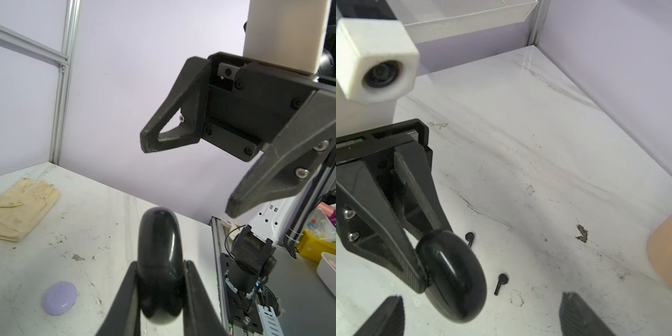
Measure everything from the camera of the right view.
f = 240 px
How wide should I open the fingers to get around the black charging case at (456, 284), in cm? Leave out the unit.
3.0
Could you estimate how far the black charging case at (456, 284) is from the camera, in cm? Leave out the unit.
11.9
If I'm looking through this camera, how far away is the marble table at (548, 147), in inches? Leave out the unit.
21.9
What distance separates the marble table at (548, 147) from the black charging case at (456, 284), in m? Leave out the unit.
0.481
